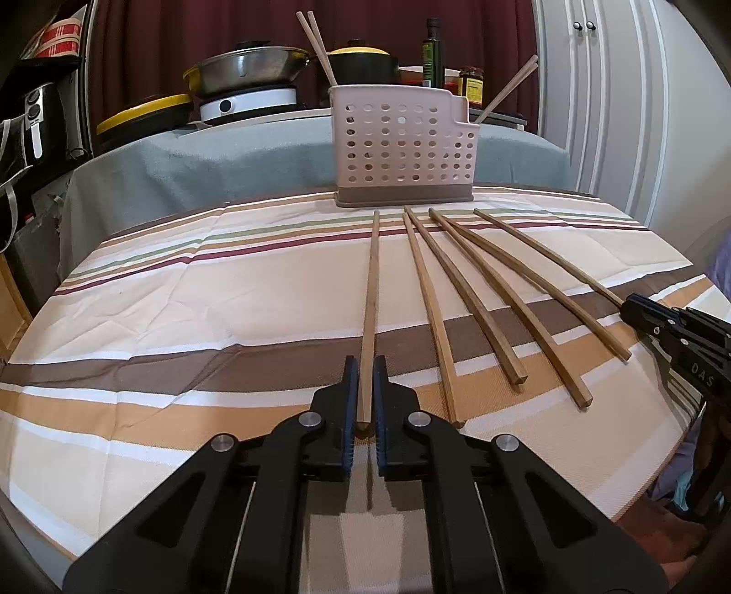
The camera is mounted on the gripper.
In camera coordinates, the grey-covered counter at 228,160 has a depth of 45 cm.
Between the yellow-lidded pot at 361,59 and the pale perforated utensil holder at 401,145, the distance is 44 cm.
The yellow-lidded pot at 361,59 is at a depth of 50 cm.
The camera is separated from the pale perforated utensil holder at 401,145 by 29 cm.
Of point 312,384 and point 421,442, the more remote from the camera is point 312,384.
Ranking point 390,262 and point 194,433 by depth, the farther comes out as point 390,262.
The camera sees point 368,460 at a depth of 10 cm.
